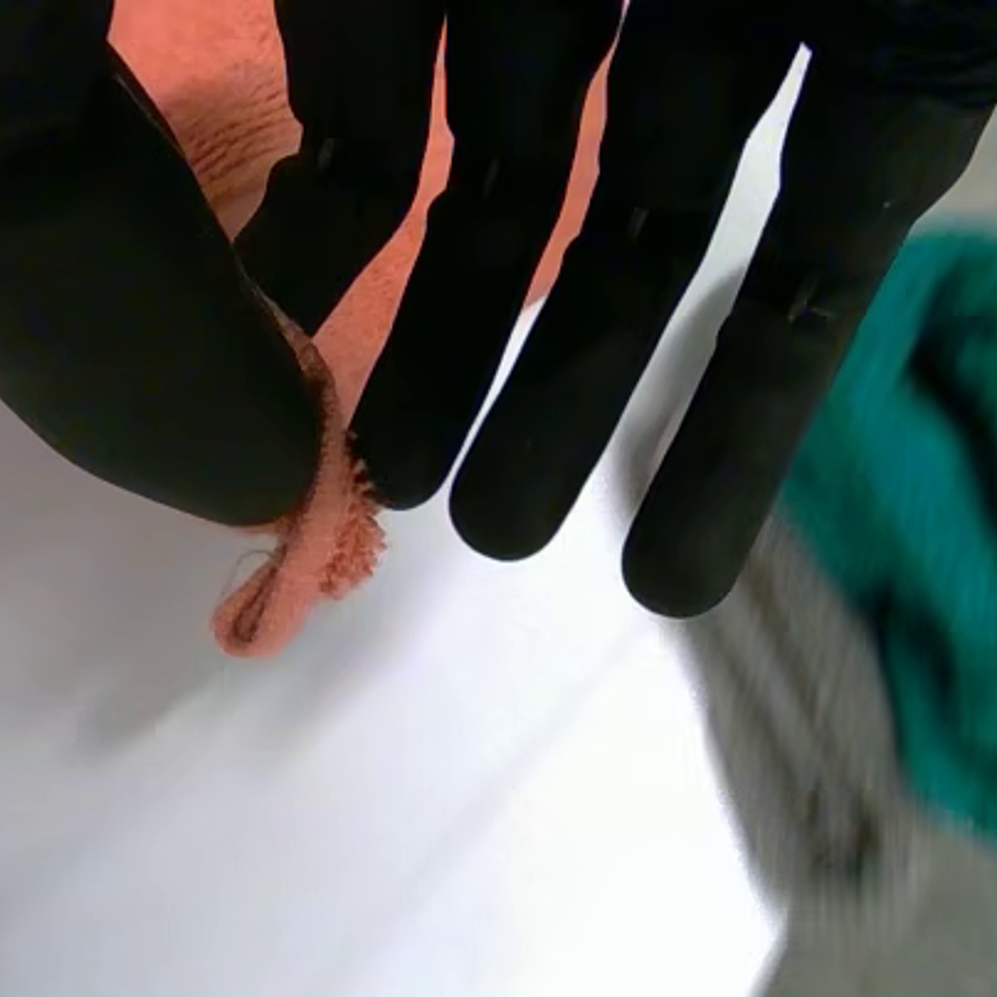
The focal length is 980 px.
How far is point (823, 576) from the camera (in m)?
0.29
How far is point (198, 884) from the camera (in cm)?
20.2
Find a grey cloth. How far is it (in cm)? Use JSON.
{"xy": [783, 655], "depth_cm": 29.9}
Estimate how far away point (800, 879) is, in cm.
32.3
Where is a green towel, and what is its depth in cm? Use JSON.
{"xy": [948, 494], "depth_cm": 23.7}
